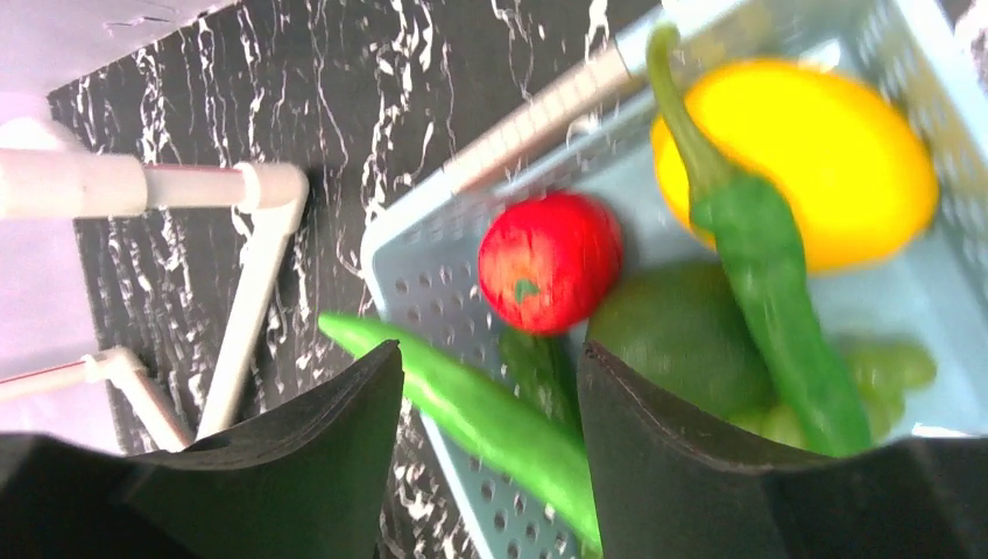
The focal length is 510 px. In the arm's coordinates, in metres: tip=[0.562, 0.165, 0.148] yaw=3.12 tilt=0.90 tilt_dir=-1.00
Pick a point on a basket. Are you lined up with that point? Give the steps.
Basket: pixel (883, 40)
Spot straight below the gripper: (594, 305)
Error right in the picture: about 0.089 m
Error up in the picture: about 0.090 m
Picture right, in the arm's axes = (cos(yaw), sin(yaw)) = (cos(3.12), sin(3.12)) = (-1.000, 0.022)
Picture up, in the arm's axes = (-sin(yaw), cos(yaw)) = (-0.022, -1.000)
Move = error right * picture right + error up * picture up = 0.089 * (-1.000, 0.022) + 0.090 * (-0.022, -1.000) = (-0.091, -0.088) m
Goal = tip + move = (0.562, 0.165) + (-0.091, -0.088) = (0.471, 0.077) m
Distance to move = sqrt((-0.091)^2 + (-0.088)^2) = 0.127 m
Lined up (within 0.02 m)? 0.127 >= 0.02, so no
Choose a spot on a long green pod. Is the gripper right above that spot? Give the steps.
Long green pod: pixel (495, 425)
Spot straight below the gripper: (594, 305)
Error right in the picture: about -0.026 m
Error up in the picture: about -0.047 m
Picture right, in the arm's axes = (cos(yaw), sin(yaw)) = (cos(3.12), sin(3.12)) = (-1.000, 0.022)
Picture up, in the arm's axes = (-sin(yaw), cos(yaw)) = (-0.022, -1.000)
Move = error right * picture right + error up * picture up = -0.026 * (-1.000, 0.022) + (-0.047) * (-0.022, -1.000) = (0.027, 0.046) m
Goal = tip + move = (0.562, 0.165) + (0.027, 0.046) = (0.589, 0.211) m
Distance to move = sqrt(0.027^2 + 0.046^2) = 0.053 m
Lined up (within 0.02 m)? 0.053 >= 0.02, so no
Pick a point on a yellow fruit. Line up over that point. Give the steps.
Yellow fruit: pixel (797, 121)
Spot straight below the gripper: (594, 305)
Error right in the picture: about 0.070 m
Error up in the picture: about 0.067 m
Picture right, in the arm's axes = (cos(yaw), sin(yaw)) = (cos(3.12), sin(3.12)) = (-1.000, 0.022)
Picture up, in the arm's axes = (-sin(yaw), cos(yaw)) = (-0.022, -1.000)
Move = error right * picture right + error up * picture up = 0.070 * (-1.000, 0.022) + 0.067 * (-0.022, -1.000) = (-0.071, -0.065) m
Goal = tip + move = (0.562, 0.165) + (-0.071, -0.065) = (0.491, 0.100) m
Distance to move = sqrt((-0.071)^2 + (-0.065)^2) = 0.096 m
Lined up before moving (within 0.02 m)? 0.096 >= 0.02, so no
